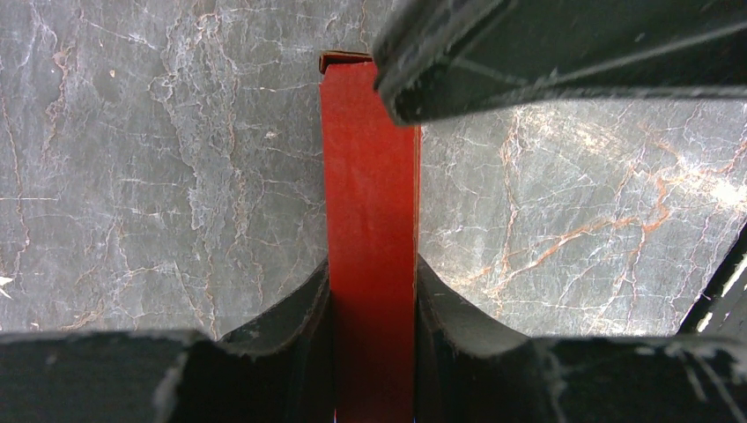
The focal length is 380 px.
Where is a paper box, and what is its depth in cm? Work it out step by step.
Position in the image: (370, 203)
Endpoints: (326, 239), (417, 234)
Span in pixels = √((417 − 326)² + (239 − 234)²) = 91 px
Real span ≈ 2.3 cm
Depth = focal length × real span ÷ span in pixels = 380 × 2.3 ÷ 91 = 9.6 cm
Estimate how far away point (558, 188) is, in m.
0.177
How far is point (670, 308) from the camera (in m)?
0.191
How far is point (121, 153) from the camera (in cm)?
17.6
